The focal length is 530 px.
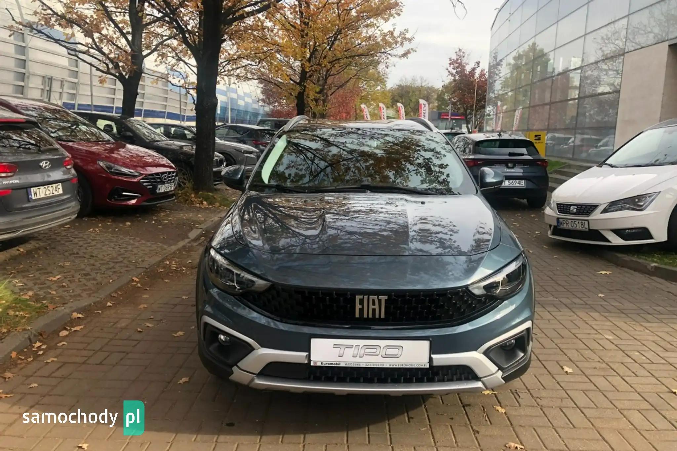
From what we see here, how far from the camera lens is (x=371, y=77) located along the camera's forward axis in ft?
95.7

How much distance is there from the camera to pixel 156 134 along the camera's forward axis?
39.4 feet

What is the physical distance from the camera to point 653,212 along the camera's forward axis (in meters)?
6.49

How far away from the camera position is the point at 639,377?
3.57 m

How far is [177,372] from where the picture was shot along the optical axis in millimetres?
3568

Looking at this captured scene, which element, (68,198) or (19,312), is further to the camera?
(68,198)

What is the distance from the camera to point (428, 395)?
3.17m

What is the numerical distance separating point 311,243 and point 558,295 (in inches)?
140

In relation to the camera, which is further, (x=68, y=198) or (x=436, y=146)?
(x=68, y=198)

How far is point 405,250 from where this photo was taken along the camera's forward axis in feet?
9.21

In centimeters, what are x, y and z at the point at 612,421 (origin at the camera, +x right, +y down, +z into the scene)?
(155, 111, 300)

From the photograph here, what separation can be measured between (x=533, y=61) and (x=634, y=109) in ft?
36.6

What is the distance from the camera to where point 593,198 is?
692 cm

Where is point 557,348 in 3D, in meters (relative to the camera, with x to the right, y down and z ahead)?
(1.68, 0.94, 4.06)

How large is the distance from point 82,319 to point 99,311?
23 centimetres

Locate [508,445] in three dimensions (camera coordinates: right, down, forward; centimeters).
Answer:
(88, 114, 275)

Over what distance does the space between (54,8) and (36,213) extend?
2237 centimetres

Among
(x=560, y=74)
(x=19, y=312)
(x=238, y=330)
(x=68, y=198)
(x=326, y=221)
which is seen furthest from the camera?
(x=560, y=74)

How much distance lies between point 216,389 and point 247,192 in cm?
138

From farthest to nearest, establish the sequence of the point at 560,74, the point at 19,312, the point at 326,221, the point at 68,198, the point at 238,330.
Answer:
the point at 560,74 > the point at 68,198 > the point at 19,312 > the point at 326,221 > the point at 238,330

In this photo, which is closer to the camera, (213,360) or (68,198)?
(213,360)

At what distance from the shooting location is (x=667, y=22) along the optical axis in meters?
14.0

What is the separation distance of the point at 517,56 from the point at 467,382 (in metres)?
29.2
